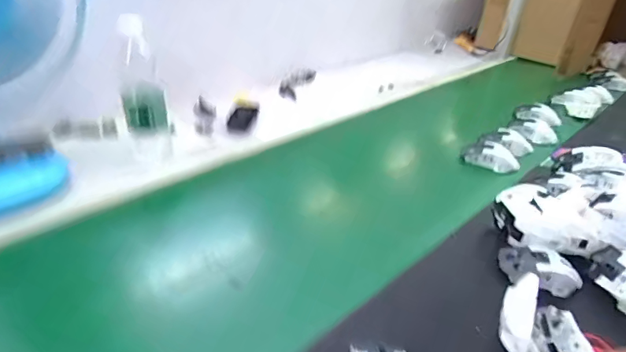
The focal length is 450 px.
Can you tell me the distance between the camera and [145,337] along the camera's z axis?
768 millimetres

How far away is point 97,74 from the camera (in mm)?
1103

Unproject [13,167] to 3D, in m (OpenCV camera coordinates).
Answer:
(-0.425, -0.010, 0.680)

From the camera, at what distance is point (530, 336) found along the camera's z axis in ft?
1.563

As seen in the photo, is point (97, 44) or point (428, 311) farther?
point (97, 44)

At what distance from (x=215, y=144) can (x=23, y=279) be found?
37.8 centimetres

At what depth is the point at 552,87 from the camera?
165.8 cm

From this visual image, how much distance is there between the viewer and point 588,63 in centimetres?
160.3

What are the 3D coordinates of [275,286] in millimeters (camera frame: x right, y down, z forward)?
(-65, 200, 799)

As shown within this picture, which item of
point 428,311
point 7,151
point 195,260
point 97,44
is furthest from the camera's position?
point 97,44

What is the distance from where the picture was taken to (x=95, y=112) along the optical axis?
3.771ft

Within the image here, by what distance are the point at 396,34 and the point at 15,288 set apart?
1.449 meters

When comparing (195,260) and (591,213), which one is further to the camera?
(195,260)

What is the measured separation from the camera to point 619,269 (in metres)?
0.552

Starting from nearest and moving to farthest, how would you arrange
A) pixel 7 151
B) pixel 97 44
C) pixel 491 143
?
1. pixel 7 151
2. pixel 491 143
3. pixel 97 44

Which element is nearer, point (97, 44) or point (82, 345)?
point (82, 345)

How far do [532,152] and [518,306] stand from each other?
0.562 m

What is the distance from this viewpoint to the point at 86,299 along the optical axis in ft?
2.492

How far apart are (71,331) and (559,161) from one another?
3.042 ft

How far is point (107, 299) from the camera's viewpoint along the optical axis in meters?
0.768

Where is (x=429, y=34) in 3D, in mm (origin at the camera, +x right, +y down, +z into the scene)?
(450, -535, 1698)

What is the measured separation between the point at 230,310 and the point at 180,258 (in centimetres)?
12.6

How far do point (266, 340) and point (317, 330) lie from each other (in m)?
0.092
